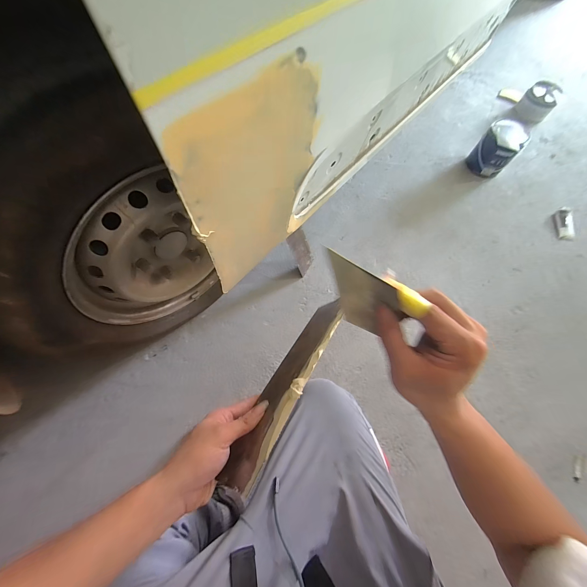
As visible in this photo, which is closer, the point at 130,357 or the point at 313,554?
the point at 313,554

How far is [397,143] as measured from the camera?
110.0cm

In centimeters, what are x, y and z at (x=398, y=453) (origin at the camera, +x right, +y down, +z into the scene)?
(28.1, 42.9, 68.7)

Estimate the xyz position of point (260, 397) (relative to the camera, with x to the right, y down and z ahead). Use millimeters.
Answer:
(-49, 152, 375)

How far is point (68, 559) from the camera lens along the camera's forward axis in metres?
0.213

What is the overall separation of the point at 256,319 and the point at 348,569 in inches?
22.61

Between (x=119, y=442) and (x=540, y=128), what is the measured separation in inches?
79.25

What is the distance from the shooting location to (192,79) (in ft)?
0.555

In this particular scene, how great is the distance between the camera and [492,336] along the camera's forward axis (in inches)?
33.32

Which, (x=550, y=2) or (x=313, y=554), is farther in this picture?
(x=550, y=2)

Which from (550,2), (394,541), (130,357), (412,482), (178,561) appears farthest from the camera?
(550,2)

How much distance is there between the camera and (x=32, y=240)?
0.324 m

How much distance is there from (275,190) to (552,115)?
62.04 inches

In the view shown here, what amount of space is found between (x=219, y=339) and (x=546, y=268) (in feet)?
3.810

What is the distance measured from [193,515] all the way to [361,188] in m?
1.092

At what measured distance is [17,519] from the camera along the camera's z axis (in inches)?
21.22

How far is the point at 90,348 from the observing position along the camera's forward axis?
54.3 centimetres

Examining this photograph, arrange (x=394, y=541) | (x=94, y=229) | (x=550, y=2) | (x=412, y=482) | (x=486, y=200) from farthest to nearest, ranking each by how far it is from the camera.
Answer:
(x=550, y=2) > (x=486, y=200) > (x=412, y=482) > (x=94, y=229) > (x=394, y=541)

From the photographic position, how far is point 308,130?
293mm

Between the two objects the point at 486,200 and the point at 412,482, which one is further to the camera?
the point at 486,200

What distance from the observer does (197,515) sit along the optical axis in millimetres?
445

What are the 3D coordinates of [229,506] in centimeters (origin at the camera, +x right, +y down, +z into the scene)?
(-13.7, 45.2, 54.3)

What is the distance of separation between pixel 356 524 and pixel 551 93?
170.1cm
